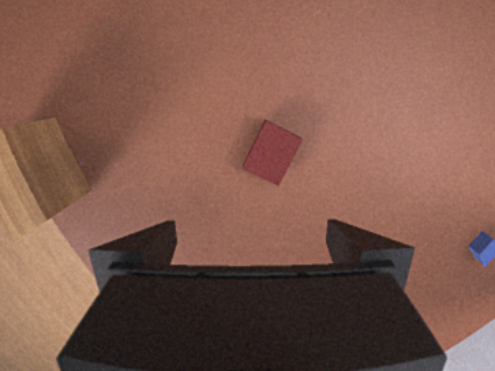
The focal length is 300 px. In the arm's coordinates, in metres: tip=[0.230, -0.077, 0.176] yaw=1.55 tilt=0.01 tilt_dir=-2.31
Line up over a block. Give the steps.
Block: pixel (272, 153)
Where the gripper would land: (252, 172)
Offset right in the image ≈ 0.018 m
Offset up in the image ≈ 0.021 m
Image right, in the arm's axes = (cos(yaw), sin(yaw)) = (cos(1.55), sin(1.55)) = (0.021, 1.000)
Image up, in the arm's axes = (-sin(yaw), cos(yaw)) = (-1.000, 0.021)
Move = offset right × image right + offset up × image up = 0.018 × (0.021, 1.000) + 0.021 × (-1.000, 0.021) = (-0.021, 0.018) m
Goal = tip + move = (0.230, -0.077) + (-0.021, 0.018) = (0.209, -0.059) m
Distance to move = √((-0.021)² + 0.018²) = 0.028 m
Lined up already (within 0.02 m)? 0.028 ≥ 0.02, so no
